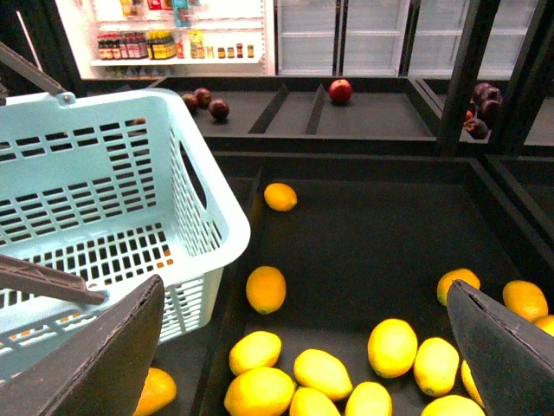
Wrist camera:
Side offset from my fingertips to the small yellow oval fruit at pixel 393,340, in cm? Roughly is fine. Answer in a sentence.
Lining my fingers up with the small yellow oval fruit at pixel 393,340 takes a sideways move of 16 cm right.

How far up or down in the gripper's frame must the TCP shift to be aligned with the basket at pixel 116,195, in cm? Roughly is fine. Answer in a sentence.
In the gripper frame, the vertical correction needed to align with the basket at pixel 116,195 is 15 cm down.

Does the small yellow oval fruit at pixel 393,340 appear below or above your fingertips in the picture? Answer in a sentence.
In the picture, the small yellow oval fruit at pixel 393,340 is below the fingertips.

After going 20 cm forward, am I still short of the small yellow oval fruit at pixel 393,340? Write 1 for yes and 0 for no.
1

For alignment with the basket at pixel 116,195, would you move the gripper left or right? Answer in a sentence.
Aligning the TCP with the basket at pixel 116,195 requires a shift to the left.

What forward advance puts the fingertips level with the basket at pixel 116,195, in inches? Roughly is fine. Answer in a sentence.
Projected onto the approach axis, the distance from the fingertips to the basket at pixel 116,195 comes to 14 in.

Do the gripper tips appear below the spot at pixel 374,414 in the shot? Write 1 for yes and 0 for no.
0.

